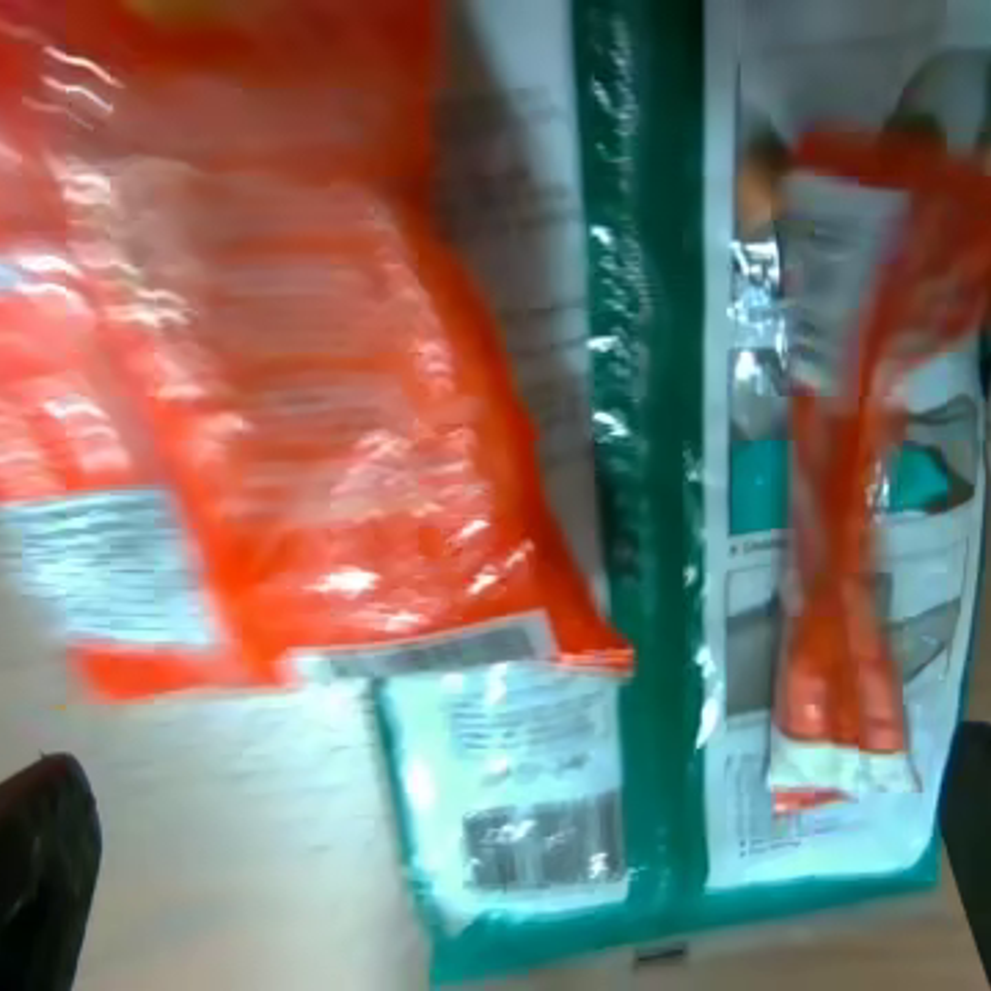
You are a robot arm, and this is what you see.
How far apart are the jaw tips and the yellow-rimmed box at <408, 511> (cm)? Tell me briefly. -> The camera can't see the yellow-rimmed box from here.
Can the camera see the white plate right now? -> Nope.
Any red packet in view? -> Yep.
